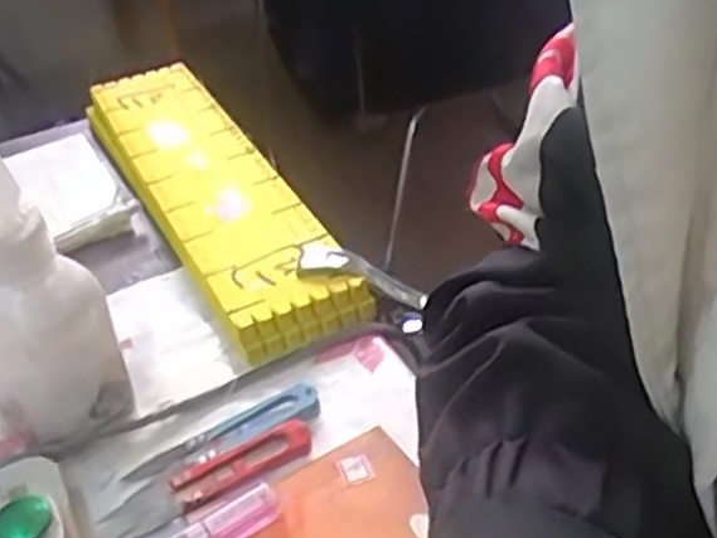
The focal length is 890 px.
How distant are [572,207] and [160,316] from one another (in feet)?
0.982

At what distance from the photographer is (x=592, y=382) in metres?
0.263

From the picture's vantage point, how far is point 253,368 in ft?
1.580

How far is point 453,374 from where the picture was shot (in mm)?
301

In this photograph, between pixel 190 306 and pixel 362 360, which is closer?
pixel 362 360

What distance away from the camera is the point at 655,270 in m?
0.234

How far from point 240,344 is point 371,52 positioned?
95.1 cm

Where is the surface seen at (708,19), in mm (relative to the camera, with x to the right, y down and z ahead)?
(80, -57, 202)

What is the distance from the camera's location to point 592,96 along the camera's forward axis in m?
0.215

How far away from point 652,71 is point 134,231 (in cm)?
45.1

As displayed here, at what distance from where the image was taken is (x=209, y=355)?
497 millimetres

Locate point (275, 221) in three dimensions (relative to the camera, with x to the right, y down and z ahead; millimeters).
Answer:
(-52, -30, 553)

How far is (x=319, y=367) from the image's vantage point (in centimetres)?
47.5

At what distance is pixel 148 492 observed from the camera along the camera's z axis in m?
0.419

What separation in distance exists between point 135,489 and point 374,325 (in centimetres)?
16.1

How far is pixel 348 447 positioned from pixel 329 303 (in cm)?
9.4

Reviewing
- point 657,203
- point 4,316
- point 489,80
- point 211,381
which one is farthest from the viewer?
point 489,80

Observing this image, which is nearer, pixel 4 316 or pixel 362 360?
pixel 4 316

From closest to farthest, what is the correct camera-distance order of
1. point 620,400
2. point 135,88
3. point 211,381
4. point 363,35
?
point 620,400 → point 211,381 → point 135,88 → point 363,35

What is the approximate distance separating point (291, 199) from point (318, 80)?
2.733ft

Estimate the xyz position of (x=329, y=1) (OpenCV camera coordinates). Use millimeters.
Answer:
(-41, -383, 1277)

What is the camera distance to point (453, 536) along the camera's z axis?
242 mm

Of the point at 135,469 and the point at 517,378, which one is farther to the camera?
the point at 135,469
